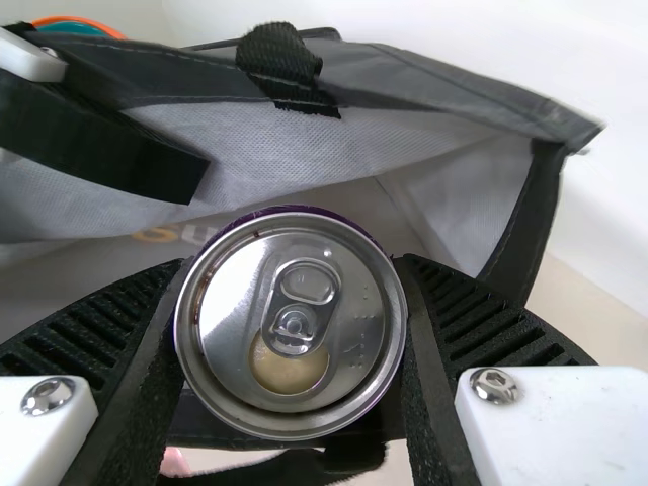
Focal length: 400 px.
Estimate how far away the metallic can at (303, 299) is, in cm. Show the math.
Actual size ≈ 5.3 cm
Edge pixels: (239, 428), (343, 219)
Apparent size = √((343 − 239)² + (428 − 219)²) = 233 px
Distance = focal length × actual size / apparent size = 400 × 5.3 / 233 = 9.1 cm
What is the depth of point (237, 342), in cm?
9.2
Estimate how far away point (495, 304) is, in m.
0.091
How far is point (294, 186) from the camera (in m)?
0.179
